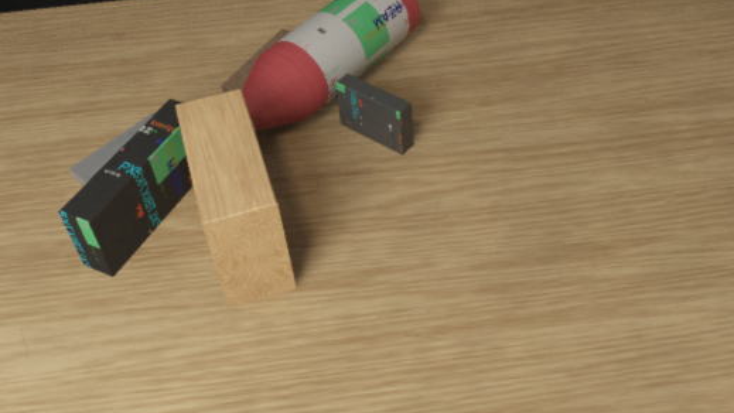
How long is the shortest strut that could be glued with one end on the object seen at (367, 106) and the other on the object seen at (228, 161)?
7cm

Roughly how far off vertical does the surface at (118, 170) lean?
90°

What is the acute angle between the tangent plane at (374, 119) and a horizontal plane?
90°

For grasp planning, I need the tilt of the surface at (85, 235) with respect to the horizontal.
90°

